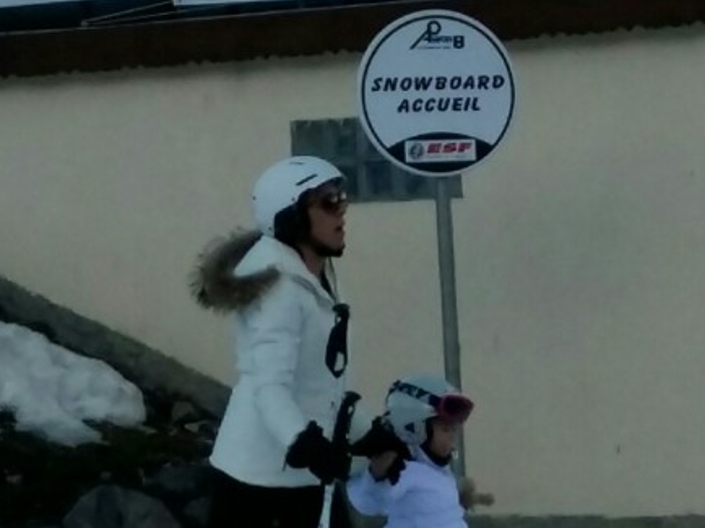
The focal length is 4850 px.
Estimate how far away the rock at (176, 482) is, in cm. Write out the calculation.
Edge pixels: (144, 485), (208, 481)
Real size ≈ 26.3 cm
Apparent size = √((208 - 144)² + (485 - 481)²) = 64 px
Distance from the camera = focal length · real size / apparent size = 4850 · 26.3 / 64 = 1993.0 cm
